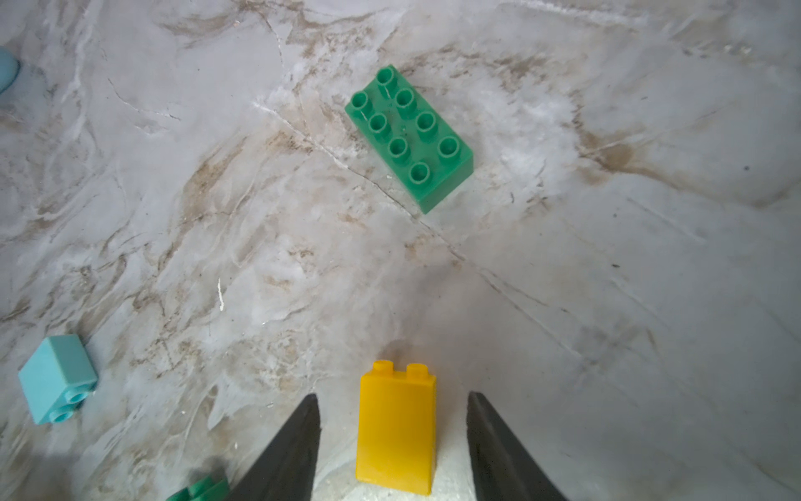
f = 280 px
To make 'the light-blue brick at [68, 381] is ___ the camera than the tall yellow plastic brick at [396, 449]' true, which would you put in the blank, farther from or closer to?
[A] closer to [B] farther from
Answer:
[B] farther from
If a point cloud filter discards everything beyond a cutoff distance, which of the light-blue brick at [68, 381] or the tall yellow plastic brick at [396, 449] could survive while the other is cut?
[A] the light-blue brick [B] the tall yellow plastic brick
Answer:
[B] the tall yellow plastic brick
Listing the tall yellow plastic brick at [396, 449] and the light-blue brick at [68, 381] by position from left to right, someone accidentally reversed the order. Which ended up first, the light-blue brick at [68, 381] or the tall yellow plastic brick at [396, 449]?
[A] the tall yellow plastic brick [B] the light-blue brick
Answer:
[A] the tall yellow plastic brick
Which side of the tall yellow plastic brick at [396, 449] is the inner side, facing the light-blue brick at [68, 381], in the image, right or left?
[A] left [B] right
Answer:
[A] left
